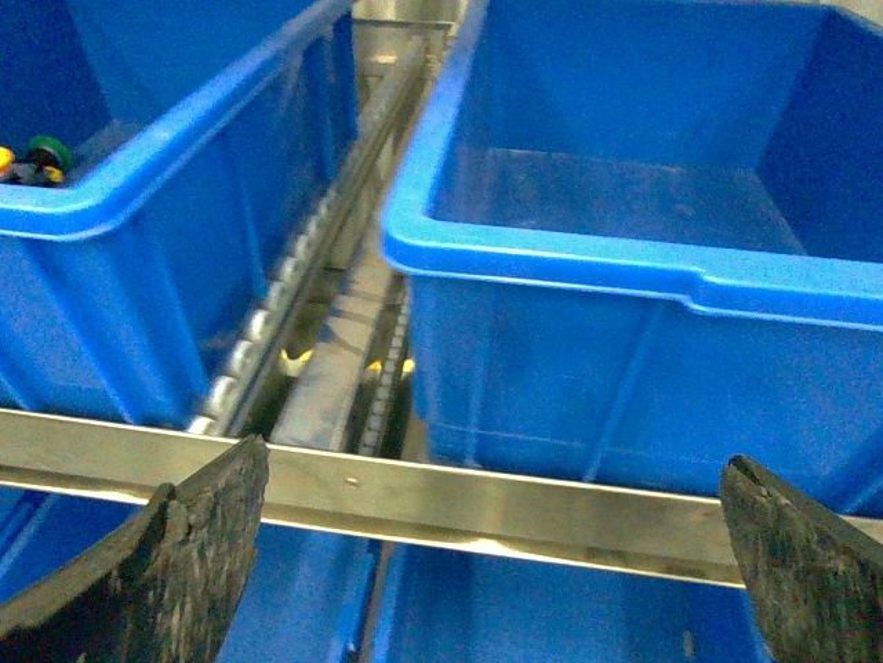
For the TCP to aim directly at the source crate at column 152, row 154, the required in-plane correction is 0.144m left and 0.016m up.
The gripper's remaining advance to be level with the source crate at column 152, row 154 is 0.187m.
